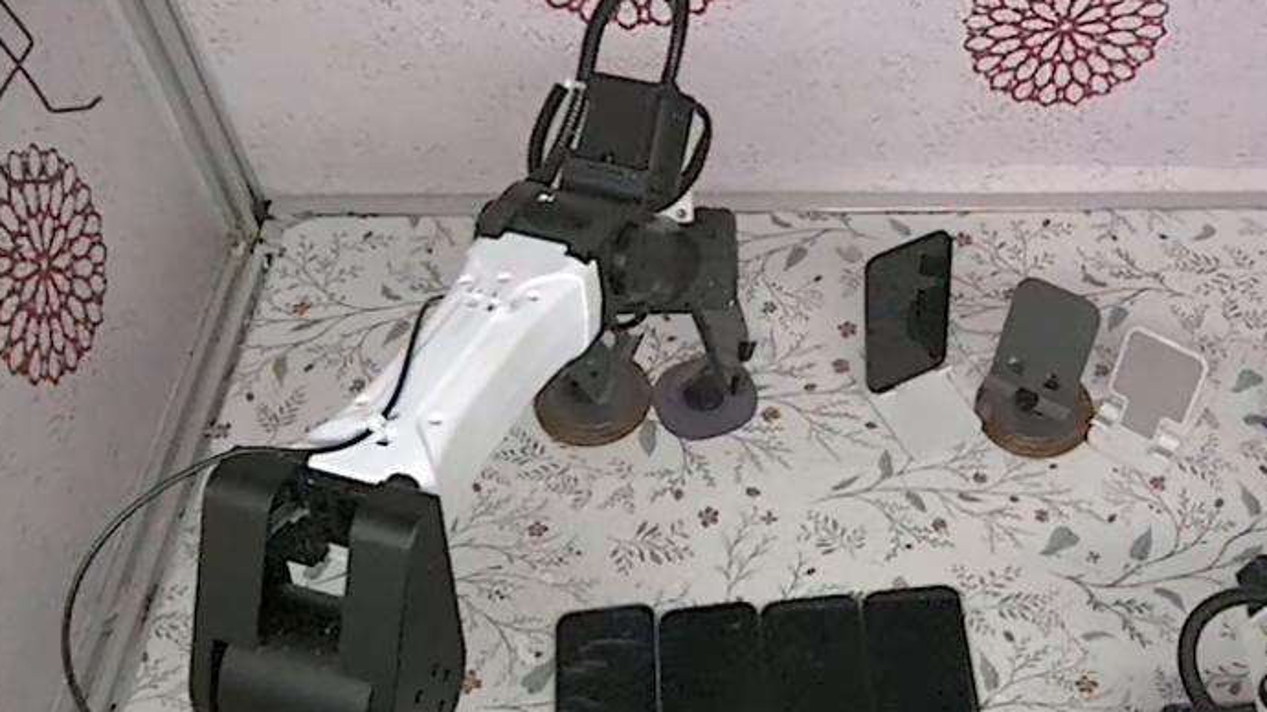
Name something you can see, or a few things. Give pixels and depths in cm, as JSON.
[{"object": "white phone stand", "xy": [935, 424], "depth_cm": 108.5}]
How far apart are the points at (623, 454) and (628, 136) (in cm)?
37.8
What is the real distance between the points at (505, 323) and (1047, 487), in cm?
54.1
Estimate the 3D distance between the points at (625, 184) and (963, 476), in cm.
41.8
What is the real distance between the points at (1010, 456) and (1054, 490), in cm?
4.4
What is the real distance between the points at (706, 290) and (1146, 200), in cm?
56.0
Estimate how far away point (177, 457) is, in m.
1.118
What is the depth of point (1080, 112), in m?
1.226
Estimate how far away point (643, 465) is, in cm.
106.5
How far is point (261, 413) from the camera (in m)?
1.095
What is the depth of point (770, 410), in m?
1.100
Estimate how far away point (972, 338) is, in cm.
114.5
